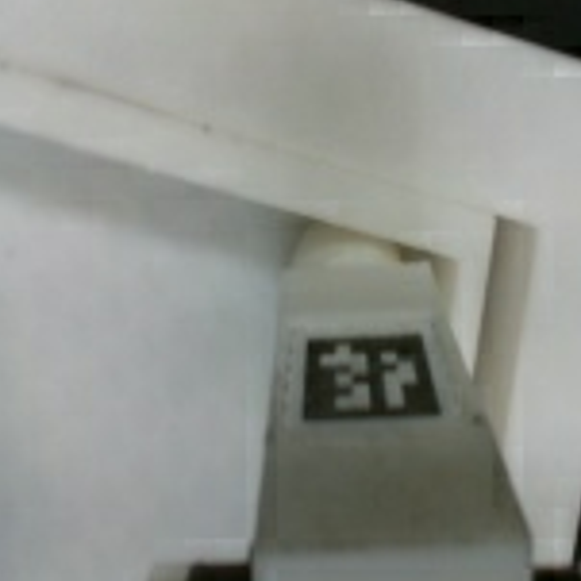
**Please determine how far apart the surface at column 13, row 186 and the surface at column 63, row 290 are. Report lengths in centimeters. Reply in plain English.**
From the surface at column 13, row 186 to the surface at column 63, row 290 it is 1.8 centimeters.

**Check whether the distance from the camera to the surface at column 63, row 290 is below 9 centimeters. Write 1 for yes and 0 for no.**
0

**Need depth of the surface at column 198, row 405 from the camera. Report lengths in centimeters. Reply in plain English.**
Along the camera's viewing axis, the surface at column 198, row 405 is 16.1 centimeters out.

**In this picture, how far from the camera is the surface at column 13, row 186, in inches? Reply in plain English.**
Seen from the camera, the surface at column 13, row 186 lies at a depth of 6.0 inches.

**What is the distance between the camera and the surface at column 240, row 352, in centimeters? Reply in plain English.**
Relative to the camera, the surface at column 240, row 352 sits at a depth of 15.8 centimeters.

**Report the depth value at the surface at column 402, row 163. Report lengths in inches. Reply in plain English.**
The surface at column 402, row 163 has a depth from the camera of 4.8 inches.

